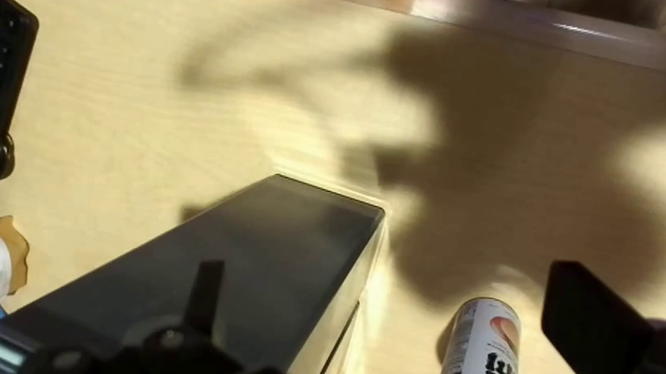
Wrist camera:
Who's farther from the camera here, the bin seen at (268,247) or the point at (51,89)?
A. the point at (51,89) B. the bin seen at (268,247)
A. the point at (51,89)
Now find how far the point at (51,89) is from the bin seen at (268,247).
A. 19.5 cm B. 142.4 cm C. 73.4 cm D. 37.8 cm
D. 37.8 cm
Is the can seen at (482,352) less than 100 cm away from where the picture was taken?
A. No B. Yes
B. Yes
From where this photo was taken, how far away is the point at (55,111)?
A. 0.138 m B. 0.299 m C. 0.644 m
C. 0.644 m
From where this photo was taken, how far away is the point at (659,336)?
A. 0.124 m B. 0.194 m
A. 0.124 m
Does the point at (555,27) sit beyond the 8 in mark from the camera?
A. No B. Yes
B. Yes
